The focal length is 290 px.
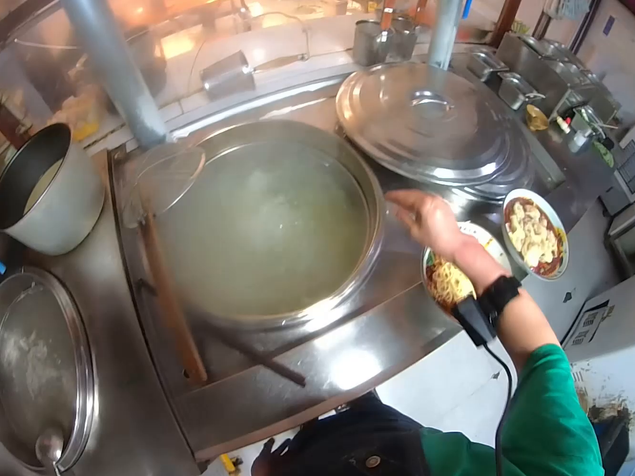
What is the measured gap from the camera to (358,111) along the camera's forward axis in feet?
2.323

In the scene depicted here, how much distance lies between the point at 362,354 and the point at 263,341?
0.187m

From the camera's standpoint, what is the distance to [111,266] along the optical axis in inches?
20.08

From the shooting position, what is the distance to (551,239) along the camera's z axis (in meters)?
0.546

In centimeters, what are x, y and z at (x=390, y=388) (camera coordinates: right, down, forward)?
(35.6, 69.2, 121.1)

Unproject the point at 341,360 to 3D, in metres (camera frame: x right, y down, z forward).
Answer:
(0.045, 0.213, 0.481)

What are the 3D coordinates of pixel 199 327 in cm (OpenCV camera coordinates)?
(-23.0, 17.5, 52.3)

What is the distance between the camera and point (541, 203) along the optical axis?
588mm

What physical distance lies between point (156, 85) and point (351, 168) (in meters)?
0.713

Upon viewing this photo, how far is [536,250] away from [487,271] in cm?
33.3

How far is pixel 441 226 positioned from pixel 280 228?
0.462 meters

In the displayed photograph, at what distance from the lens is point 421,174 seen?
0.609m

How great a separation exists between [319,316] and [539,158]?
91.8cm

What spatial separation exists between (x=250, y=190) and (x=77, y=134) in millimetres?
647

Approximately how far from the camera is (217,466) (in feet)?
2.740

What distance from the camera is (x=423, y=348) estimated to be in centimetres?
53.0

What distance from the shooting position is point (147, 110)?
558 mm

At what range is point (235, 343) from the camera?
0.516 m
